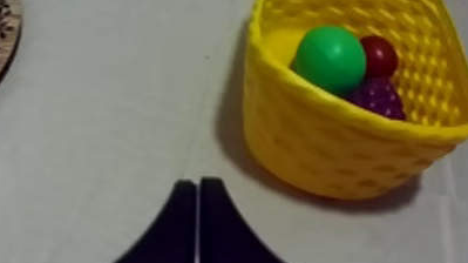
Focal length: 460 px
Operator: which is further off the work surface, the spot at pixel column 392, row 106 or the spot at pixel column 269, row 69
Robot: The spot at pixel column 269, row 69.
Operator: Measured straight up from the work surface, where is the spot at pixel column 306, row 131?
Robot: 0.074 metres.
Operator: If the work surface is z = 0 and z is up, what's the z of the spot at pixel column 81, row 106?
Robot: 0.000 metres.
